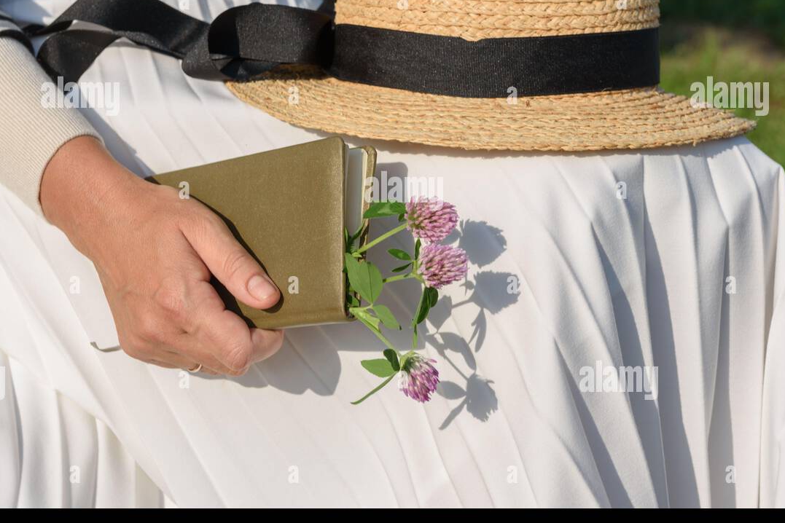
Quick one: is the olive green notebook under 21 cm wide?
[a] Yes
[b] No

a

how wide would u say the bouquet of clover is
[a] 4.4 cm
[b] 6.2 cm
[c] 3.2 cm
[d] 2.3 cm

b

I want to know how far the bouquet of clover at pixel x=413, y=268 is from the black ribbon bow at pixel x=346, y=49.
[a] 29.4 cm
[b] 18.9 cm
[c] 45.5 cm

b

